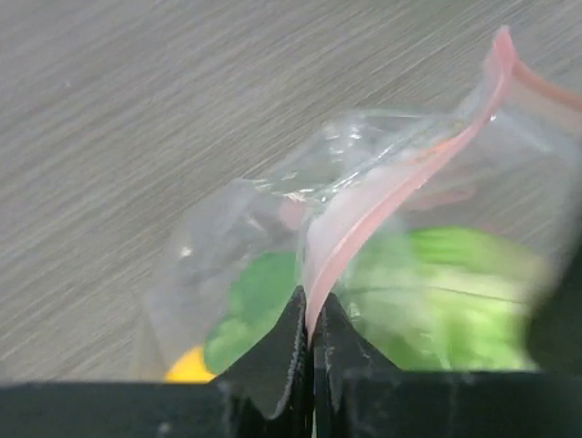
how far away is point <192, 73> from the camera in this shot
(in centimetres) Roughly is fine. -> Around 41 centimetres
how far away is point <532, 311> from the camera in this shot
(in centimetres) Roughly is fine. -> Around 12 centimetres
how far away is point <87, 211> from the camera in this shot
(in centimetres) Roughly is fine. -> Around 37 centimetres
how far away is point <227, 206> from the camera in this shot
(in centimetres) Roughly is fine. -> Around 36 centimetres
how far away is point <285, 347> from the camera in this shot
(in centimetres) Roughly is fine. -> Around 10 centimetres
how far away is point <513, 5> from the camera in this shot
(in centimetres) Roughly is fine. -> Around 39 centimetres
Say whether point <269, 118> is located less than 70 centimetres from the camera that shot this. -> Yes
